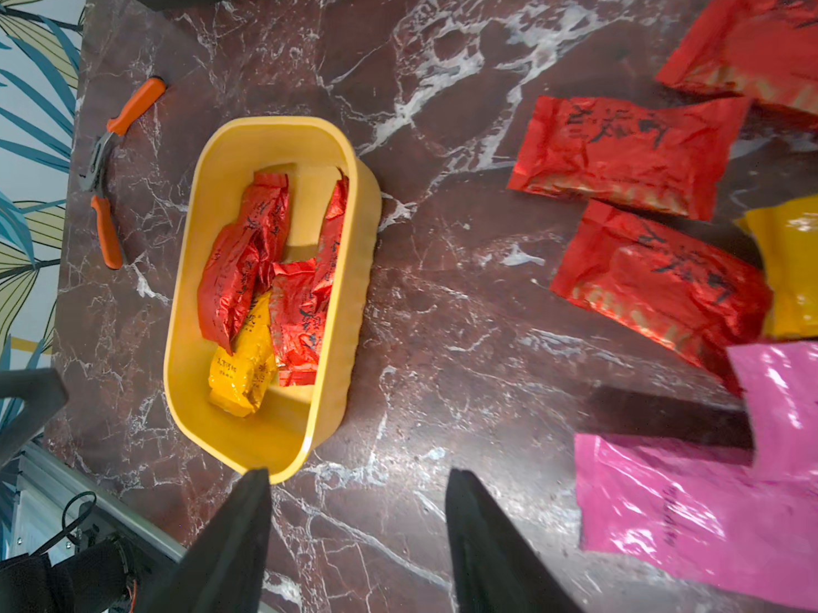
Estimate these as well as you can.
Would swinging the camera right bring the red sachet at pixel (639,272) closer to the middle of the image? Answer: Yes
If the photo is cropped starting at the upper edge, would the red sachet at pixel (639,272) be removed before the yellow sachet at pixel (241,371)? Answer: Yes
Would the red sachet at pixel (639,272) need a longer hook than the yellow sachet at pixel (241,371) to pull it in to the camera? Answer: No
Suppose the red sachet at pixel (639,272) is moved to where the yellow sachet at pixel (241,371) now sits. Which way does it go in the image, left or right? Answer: Left
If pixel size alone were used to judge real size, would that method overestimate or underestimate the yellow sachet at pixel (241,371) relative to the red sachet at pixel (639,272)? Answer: Underestimate
